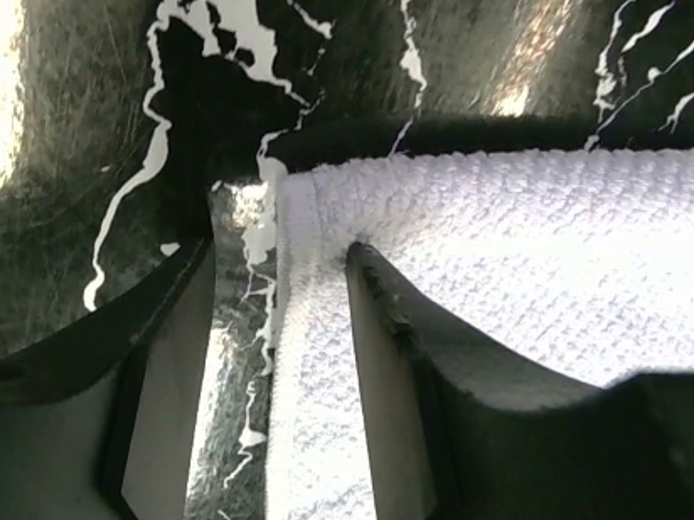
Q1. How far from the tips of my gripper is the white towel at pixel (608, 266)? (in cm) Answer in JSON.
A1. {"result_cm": 8.0}

